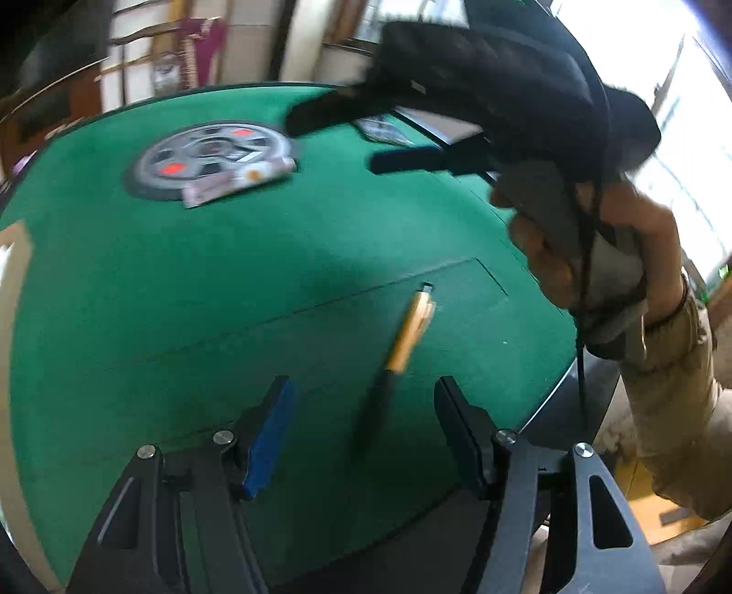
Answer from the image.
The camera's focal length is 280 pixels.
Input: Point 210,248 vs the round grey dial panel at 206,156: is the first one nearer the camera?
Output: yes
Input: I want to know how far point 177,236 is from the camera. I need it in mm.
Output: 174mm
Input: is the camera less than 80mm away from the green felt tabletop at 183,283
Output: no
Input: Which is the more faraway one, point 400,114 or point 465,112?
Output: point 400,114
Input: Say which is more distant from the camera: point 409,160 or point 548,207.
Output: point 409,160
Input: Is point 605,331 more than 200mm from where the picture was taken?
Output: no
